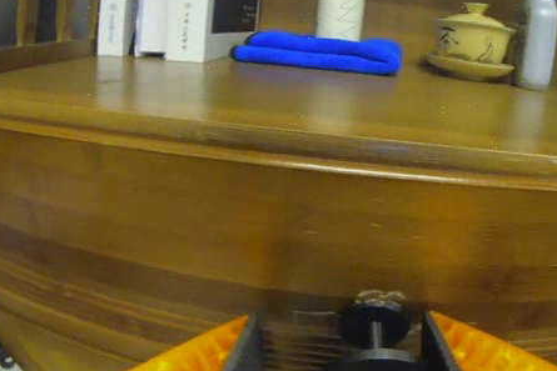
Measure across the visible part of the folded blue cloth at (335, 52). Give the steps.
Actual size ~ 13.2 cm
Edges: (242, 43), (401, 59)
Apparent size = sqrt((401 - 242)**2 + (59 - 43)**2) = 160 px
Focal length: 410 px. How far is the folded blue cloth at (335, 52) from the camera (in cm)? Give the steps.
Distance from the camera = focal length * actual size / apparent size = 410 * 13.2 / 160 = 33.8 cm
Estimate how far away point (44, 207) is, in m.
0.142
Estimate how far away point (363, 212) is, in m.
0.133
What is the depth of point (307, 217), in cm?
13.5
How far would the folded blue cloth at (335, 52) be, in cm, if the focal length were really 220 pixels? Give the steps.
Distance from the camera = focal length * actual size / apparent size = 220 * 13.2 / 160 = 18.1 cm
